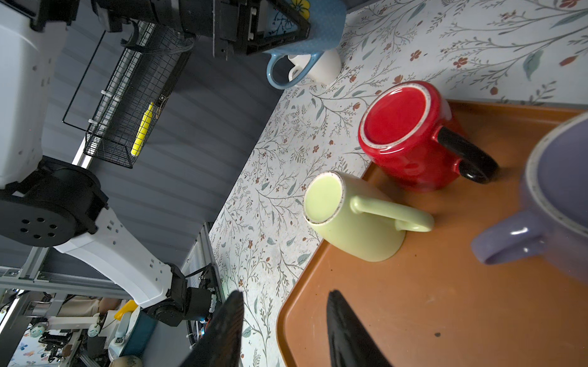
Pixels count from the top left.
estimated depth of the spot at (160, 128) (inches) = 23.5
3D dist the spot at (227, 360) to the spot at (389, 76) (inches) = 16.0
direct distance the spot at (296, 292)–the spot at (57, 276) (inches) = 29.0
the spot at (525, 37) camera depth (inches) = 9.3
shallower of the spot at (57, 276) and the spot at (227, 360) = spot at (227, 360)
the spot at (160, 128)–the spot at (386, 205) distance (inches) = 25.3
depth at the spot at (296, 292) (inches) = 12.9
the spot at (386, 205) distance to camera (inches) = 7.7
